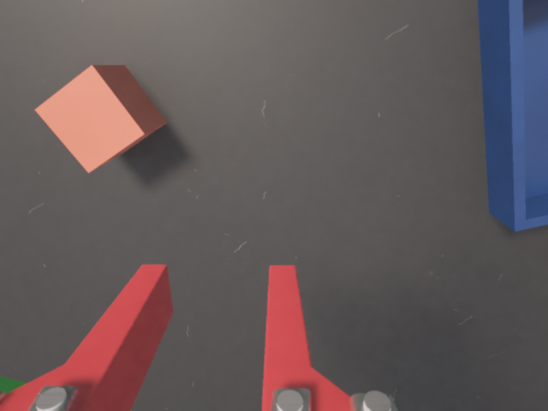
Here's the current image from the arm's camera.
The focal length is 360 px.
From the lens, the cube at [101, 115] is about 7.9 in away.
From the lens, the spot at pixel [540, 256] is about 11.0 in away.
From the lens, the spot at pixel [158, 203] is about 10.6 in away.
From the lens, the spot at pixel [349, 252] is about 11.1 in away.
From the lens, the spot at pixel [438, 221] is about 10.6 in away.
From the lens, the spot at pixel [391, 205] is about 10.5 in away.
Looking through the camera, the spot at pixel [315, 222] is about 10.7 in away.
